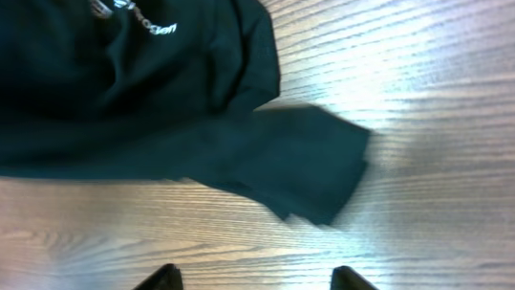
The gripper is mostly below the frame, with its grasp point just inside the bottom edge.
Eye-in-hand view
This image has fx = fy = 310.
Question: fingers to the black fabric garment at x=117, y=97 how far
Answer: About 13.1 in.

